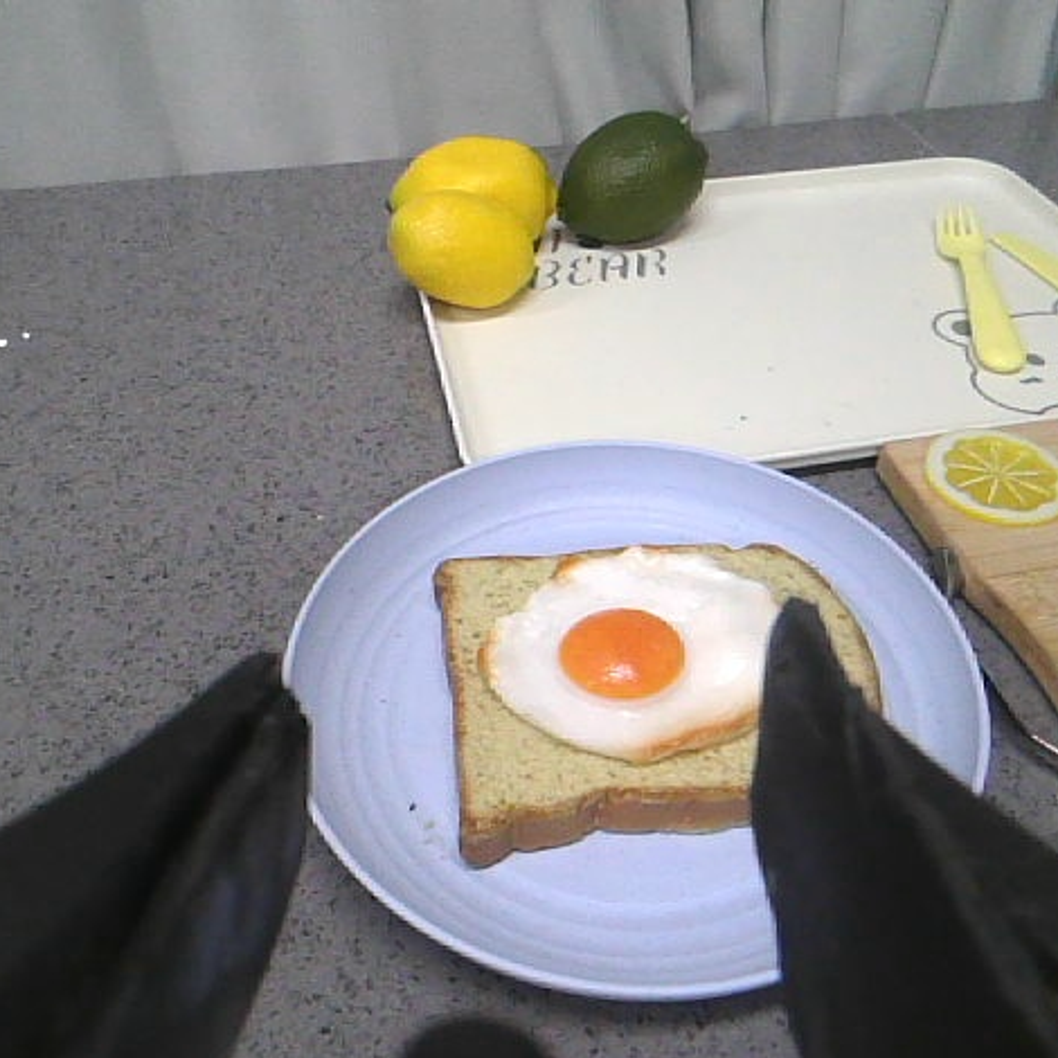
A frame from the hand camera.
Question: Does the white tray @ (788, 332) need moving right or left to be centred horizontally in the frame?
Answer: left

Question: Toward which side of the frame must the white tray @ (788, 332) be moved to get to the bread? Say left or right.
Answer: left

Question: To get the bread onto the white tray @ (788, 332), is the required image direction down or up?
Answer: up

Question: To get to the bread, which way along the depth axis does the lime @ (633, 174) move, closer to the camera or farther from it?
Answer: closer

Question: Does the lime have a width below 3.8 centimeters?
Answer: no

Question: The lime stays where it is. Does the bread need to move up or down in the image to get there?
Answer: up

